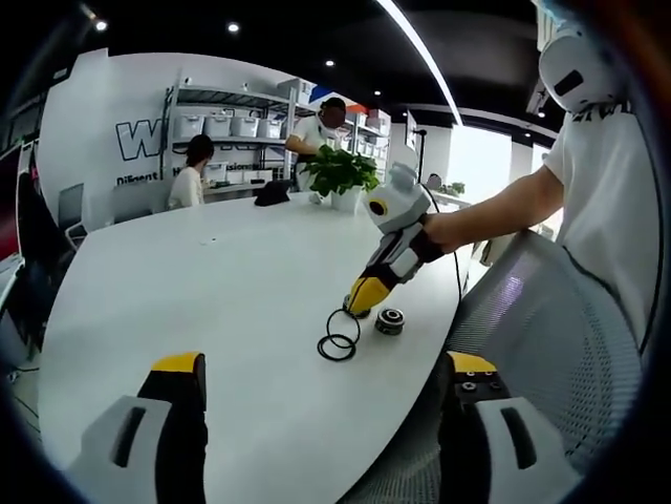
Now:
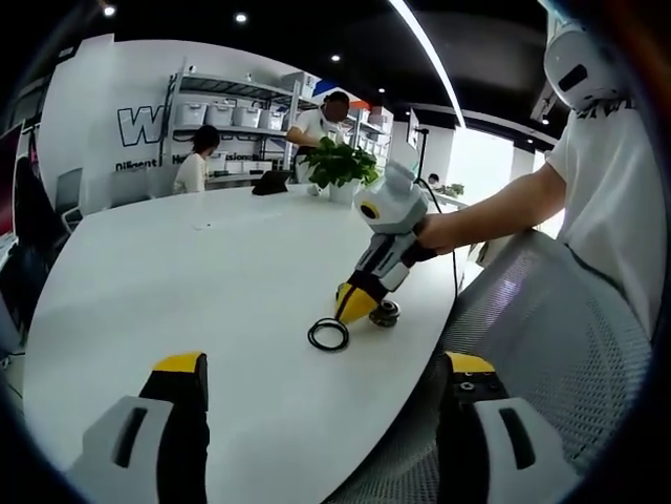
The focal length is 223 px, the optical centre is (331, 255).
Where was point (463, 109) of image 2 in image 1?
[460, 107]
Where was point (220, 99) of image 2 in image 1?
[217, 109]
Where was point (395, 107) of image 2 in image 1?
[392, 109]
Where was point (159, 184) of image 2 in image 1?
[161, 197]
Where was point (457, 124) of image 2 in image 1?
[454, 122]
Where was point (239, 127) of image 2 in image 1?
[238, 137]
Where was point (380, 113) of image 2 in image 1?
[377, 116]
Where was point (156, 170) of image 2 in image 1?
[157, 183]
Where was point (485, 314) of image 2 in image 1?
[488, 317]
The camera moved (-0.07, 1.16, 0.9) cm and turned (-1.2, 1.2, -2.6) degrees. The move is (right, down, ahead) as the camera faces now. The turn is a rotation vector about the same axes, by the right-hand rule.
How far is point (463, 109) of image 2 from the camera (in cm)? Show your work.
Match in image 1: (460, 107)
Lens distortion: too large to triangulate
Depth ≈ 340.6 cm
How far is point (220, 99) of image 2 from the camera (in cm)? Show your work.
Match in image 1: (217, 109)
Lens distortion: too large to triangulate
Depth ≈ 205.0 cm
